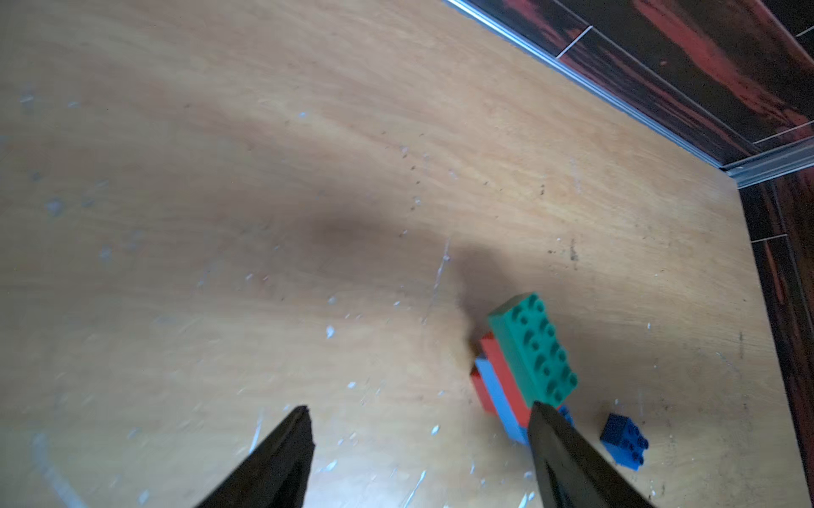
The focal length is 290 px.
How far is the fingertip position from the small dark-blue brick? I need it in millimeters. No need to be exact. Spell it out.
two hundred ninety-one millimetres
